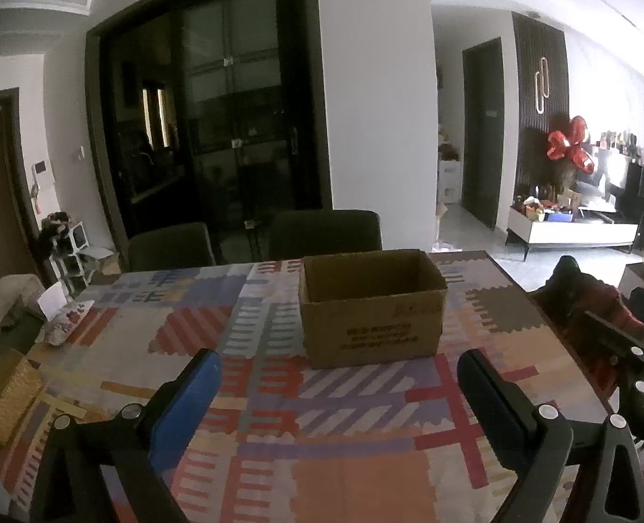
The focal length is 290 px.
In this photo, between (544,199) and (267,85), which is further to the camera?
(544,199)

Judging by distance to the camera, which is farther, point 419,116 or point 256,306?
point 419,116

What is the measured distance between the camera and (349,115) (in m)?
1.35

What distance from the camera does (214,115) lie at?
1431 mm

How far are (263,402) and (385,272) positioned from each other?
331 millimetres

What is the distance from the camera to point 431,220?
1612 millimetres

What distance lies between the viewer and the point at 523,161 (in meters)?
2.05

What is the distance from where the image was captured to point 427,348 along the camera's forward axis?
467 millimetres

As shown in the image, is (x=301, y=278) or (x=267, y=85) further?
(x=267, y=85)

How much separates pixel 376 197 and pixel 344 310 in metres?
1.24

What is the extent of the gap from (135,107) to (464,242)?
3031 millimetres

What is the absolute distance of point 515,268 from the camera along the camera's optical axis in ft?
6.65

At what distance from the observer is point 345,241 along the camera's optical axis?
0.91 metres

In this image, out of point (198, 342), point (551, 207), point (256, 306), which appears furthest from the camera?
point (551, 207)

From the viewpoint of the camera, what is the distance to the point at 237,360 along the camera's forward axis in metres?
0.52

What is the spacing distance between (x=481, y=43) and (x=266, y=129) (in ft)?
8.82

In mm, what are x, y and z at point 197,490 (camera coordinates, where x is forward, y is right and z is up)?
(282, -182, -317)

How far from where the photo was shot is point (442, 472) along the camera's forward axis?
28.5 cm

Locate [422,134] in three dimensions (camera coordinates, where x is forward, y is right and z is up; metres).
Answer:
(1.380, 0.529, 0.687)

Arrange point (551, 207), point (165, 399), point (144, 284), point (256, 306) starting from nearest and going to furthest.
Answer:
point (165, 399) < point (256, 306) < point (144, 284) < point (551, 207)

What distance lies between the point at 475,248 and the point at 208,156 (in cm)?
233.6

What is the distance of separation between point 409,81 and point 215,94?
3.488 ft

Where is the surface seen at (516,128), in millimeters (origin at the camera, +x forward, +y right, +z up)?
(1956, 1715, 1217)
